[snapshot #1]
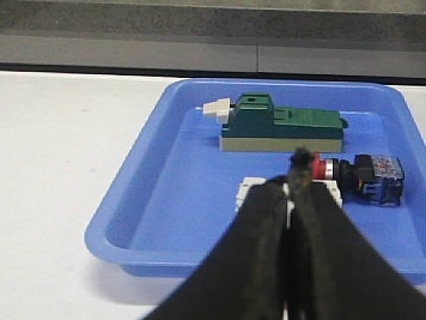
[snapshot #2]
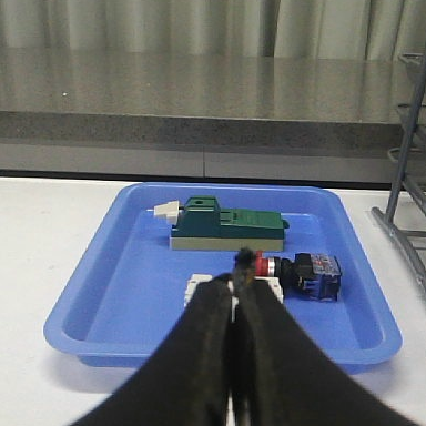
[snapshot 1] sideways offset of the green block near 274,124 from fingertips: left by 4 mm
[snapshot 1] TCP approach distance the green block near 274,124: 401 mm
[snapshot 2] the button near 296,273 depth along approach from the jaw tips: 325 mm
